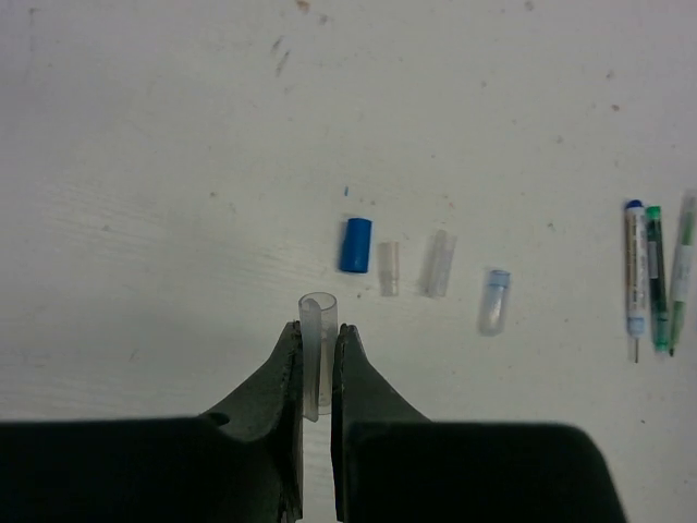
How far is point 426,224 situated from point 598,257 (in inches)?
5.85

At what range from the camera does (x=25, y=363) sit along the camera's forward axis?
0.650 feet

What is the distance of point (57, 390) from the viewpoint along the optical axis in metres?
0.201

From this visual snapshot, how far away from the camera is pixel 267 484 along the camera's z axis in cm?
6.4

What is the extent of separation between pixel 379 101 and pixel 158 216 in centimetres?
15.1

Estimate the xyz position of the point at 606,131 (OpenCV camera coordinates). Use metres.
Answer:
(0.201, -0.107, 0.336)

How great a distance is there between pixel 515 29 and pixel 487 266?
0.596ft

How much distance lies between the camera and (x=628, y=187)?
33.9 centimetres

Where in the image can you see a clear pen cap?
(318, 316)

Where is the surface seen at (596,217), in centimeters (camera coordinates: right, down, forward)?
(18.6, -3.7, 32.5)

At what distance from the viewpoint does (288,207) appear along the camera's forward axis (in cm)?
24.6

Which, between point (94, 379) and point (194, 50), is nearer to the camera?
point (94, 379)

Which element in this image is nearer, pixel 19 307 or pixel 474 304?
pixel 19 307

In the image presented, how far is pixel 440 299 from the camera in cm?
27.2

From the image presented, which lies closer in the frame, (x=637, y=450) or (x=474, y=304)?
(x=474, y=304)

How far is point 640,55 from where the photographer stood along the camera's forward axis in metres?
0.358

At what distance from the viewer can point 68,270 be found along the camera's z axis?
20.7 centimetres

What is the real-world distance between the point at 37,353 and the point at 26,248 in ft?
0.165

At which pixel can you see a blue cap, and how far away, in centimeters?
[355, 245], 24.5 centimeters
